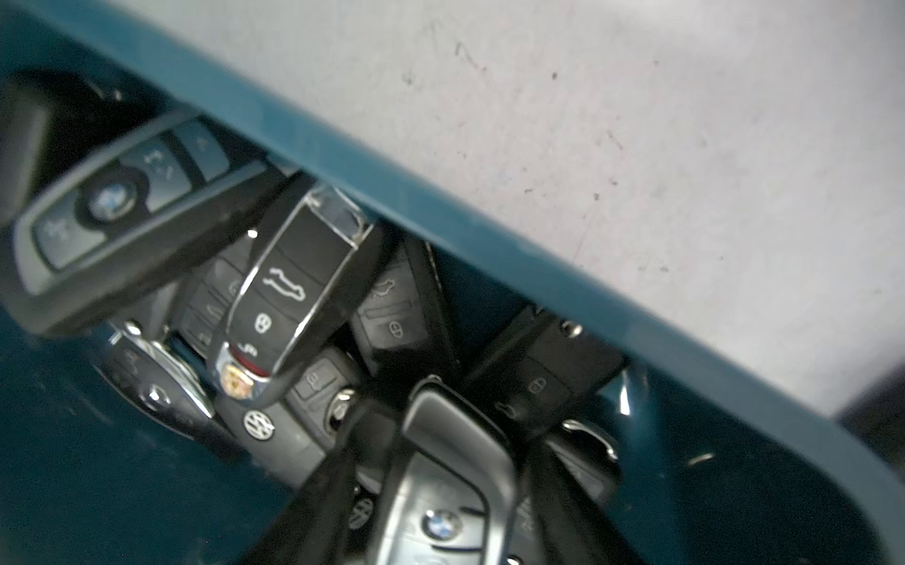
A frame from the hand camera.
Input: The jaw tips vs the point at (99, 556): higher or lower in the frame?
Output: higher
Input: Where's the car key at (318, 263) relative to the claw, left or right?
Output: left
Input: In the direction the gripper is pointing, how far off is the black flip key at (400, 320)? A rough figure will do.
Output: 2 cm
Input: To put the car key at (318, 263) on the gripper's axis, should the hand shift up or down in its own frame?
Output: up
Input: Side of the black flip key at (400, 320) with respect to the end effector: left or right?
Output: left
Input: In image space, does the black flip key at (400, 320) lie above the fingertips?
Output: yes
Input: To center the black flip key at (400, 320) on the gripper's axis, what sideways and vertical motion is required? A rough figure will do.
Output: left: 1 cm, up: 4 cm
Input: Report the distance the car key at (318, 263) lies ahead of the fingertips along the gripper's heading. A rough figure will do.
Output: 1 cm
